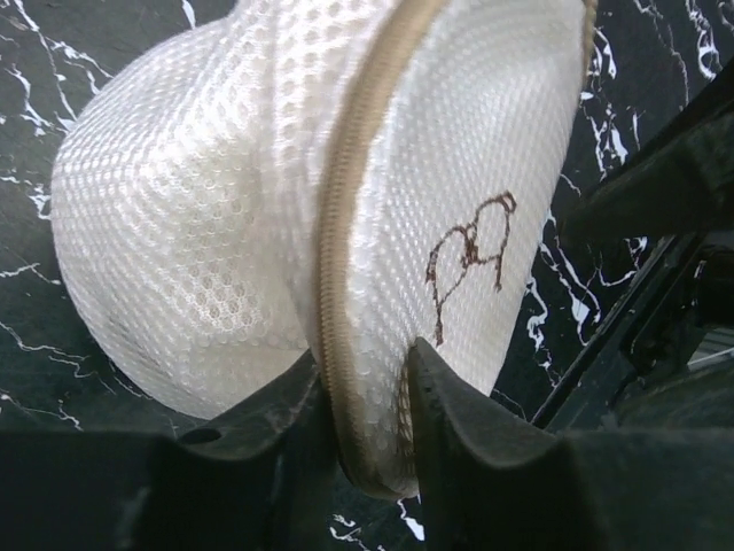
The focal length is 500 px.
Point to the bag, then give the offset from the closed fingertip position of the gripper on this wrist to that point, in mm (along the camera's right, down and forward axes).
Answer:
(213, 195), offset (-40, -40, -25)

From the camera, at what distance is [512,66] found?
143 millimetres

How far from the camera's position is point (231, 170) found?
122mm

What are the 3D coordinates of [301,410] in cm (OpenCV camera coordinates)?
(-1.1, 2.3, 8.6)

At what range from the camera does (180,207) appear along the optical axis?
127 millimetres

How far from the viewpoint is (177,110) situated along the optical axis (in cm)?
12.6

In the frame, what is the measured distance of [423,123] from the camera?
0.12 meters

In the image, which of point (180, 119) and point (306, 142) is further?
point (180, 119)

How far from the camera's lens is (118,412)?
212 millimetres

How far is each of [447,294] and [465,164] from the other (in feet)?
0.13

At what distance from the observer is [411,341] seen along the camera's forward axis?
0.13 meters

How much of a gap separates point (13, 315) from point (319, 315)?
15.2 centimetres

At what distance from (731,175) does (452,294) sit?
0.383 ft

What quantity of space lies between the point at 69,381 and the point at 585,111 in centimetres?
32.7

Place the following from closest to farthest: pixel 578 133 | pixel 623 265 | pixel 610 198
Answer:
pixel 610 198 < pixel 578 133 < pixel 623 265

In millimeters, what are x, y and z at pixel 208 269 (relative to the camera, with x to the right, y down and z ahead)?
(-41, -2, 131)

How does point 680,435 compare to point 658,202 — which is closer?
point 680,435

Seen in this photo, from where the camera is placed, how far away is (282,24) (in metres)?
0.11
